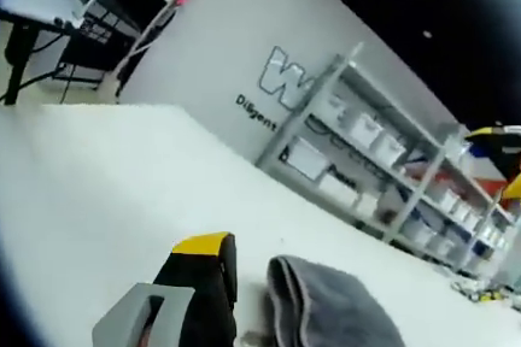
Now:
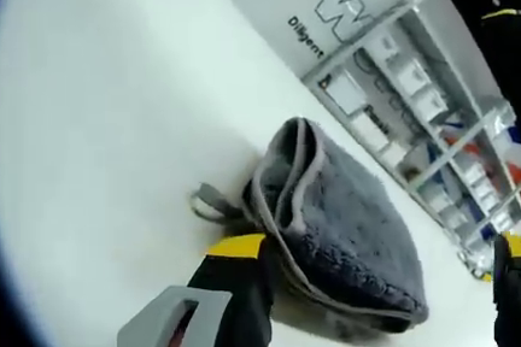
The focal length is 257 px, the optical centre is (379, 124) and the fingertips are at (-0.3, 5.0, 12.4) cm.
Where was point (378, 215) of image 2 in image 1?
[358, 313]
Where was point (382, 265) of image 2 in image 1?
out of view
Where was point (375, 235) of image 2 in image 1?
[360, 330]
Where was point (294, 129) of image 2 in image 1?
[280, 269]
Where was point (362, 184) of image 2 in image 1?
[342, 294]
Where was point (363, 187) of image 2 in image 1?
[343, 295]
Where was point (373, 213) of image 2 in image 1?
[355, 314]
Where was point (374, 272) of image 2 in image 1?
out of view
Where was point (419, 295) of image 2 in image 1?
out of view
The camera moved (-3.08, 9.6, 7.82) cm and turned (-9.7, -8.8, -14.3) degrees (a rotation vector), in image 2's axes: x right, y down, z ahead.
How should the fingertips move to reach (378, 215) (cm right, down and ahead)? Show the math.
In image 1: (358, 313)
Lens distortion: too large to triangulate
Depth ≈ 19.5 cm
Right of the camera ≈ -0.1 cm
Down from the camera ≈ 7.2 cm
Offset = (right, down, depth) − fingertips = (-0.1, 7.2, 19.5) − (-0.3, 5.0, 12.4) = (0.2, 2.2, 7.1) cm
Between the fingers? no
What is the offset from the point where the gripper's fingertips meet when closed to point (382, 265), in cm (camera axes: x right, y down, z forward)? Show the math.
In image 1: out of view, so can't triangulate
Depth ≈ 15.3 cm
Right of the camera ≈ 0.3 cm
Down from the camera ≈ 9.4 cm
Offset = (right, down, depth) − fingertips = (0.3, 9.4, 15.3) − (-0.3, 5.0, 12.4) = (0.6, 4.4, 2.9) cm
Between the fingers? no
